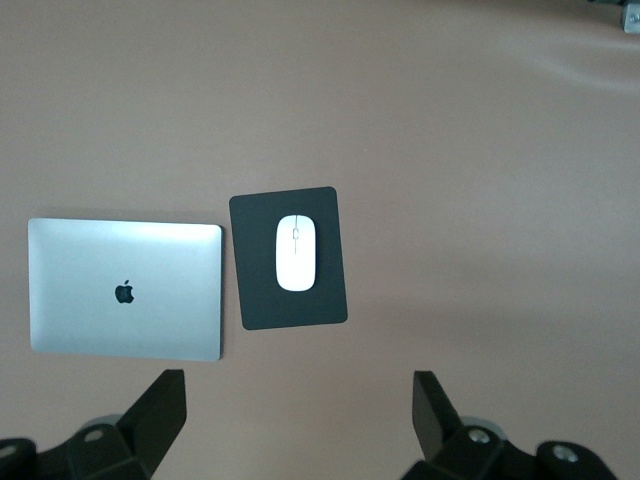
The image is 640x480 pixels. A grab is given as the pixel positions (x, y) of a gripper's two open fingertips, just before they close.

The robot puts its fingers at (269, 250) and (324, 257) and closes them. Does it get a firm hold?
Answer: Yes

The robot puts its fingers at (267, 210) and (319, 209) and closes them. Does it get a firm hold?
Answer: No

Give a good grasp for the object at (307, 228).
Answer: [[271, 252], [321, 252]]

